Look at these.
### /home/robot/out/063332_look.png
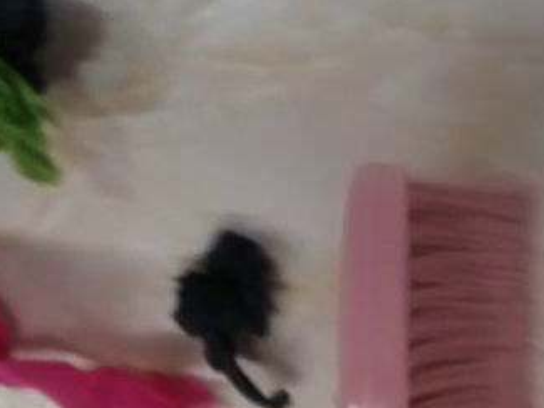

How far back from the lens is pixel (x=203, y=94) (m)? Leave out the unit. 0.21
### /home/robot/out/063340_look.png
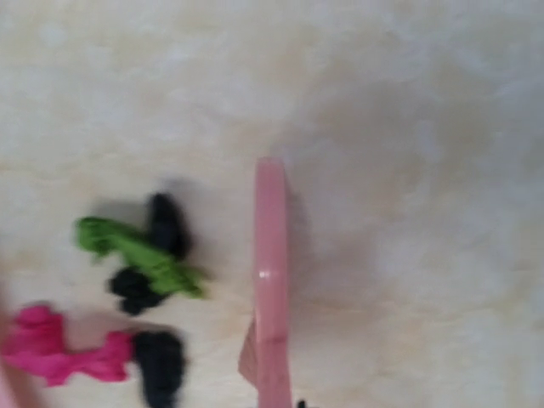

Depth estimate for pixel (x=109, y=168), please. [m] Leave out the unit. 0.24
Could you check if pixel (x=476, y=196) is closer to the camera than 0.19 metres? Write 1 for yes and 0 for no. 0
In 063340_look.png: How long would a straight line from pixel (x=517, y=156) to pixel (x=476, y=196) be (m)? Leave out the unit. 0.04
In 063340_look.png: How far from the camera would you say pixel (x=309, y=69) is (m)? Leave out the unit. 0.24
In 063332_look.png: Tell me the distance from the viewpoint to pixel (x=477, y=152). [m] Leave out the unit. 0.20
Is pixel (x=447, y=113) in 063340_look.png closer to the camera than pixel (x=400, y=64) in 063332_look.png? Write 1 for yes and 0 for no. 0
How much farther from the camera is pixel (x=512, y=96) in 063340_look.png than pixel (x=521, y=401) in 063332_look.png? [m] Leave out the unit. 0.03
